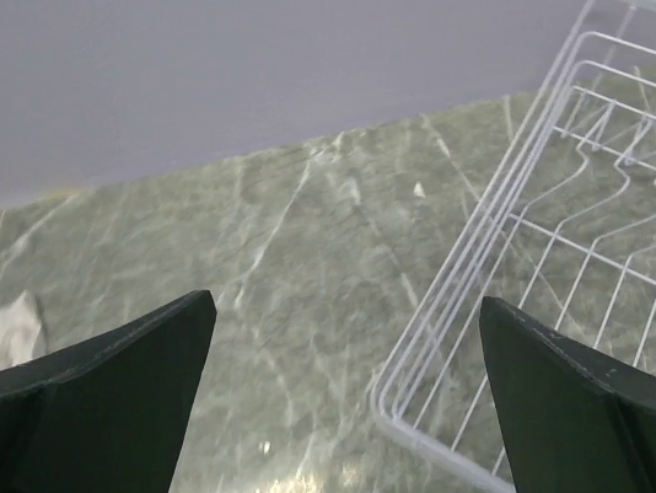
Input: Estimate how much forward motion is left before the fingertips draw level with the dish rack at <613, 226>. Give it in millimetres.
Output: 209mm.
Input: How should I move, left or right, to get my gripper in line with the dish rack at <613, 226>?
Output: Right.
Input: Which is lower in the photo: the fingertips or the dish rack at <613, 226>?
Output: The fingertips.
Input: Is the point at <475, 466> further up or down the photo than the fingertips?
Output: Down.
